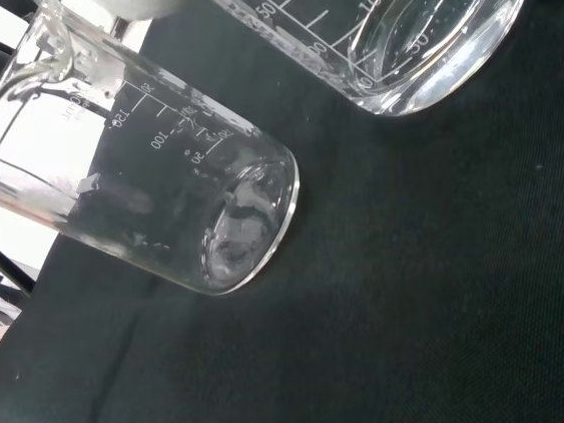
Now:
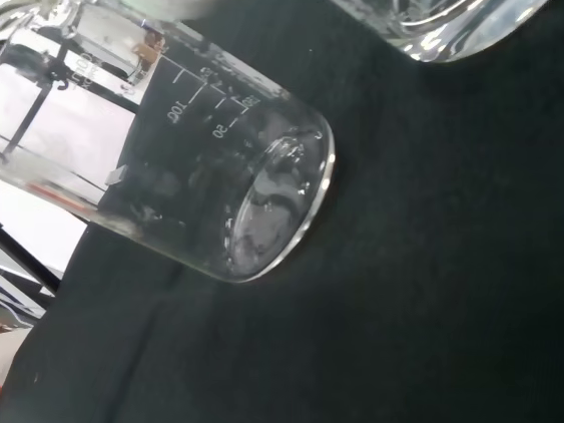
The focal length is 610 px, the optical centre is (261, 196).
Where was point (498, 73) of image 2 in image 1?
[432, 132]
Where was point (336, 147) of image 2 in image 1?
[300, 177]
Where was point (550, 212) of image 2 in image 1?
[464, 253]
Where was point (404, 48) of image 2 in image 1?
[358, 103]
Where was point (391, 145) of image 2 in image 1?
[346, 183]
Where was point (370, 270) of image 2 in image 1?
[327, 290]
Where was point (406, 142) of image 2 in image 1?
[358, 182]
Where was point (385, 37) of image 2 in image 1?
[342, 93]
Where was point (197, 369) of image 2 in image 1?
[177, 370]
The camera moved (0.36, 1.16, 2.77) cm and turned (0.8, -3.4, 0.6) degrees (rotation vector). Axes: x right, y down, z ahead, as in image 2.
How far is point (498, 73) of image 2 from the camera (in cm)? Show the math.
In image 1: (432, 132)
Lens distortion: small
With the camera's turn undone = (432, 132) rotated by (-0.8, 3.4, -0.6) degrees = (471, 137)
Parallax in y = 137 - 73 = 64 px
Pixels from centre = 137 - 196 = -59 px
Depth = (focal length * move down - pixels from centre * move ahead) / parallax = (610 * 1.16 - (-59) * 2.77) / 64 = (707.6 - (-163.43)) / 64 = 871.03 / 64 = 13.6 cm
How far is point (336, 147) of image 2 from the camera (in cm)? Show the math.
In image 1: (300, 177)
Lens distortion: small
With the camera's turn undone = (300, 177) rotated by (-0.8, 3.4, -0.6) degrees = (336, 185)
Parallax in y = 185 - 147 = 38 px
Pixels from centre = 185 - 196 = -11 px
Depth = (focal length * move down - pixels from centre * move ahead) / parallax = (610 * 1.16 - (-11) * 2.77) / 38 = (707.6 - (-30.47)) / 38 = 738.07 / 38 = 19.4 cm
